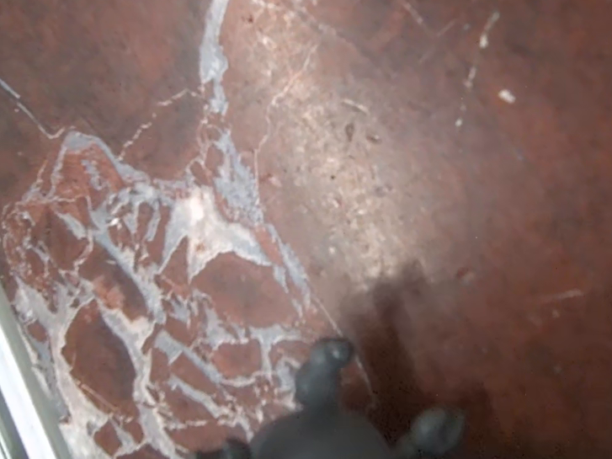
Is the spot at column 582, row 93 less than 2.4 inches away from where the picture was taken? No
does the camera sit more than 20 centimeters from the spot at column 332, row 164 No
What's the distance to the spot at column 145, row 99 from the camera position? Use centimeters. Approx. 12.0 centimeters
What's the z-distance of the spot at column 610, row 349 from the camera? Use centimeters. Approx. 9.2 centimeters
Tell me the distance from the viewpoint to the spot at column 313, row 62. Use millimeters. Approx. 102 millimeters
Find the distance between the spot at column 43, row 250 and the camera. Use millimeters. Approx. 143 millimeters
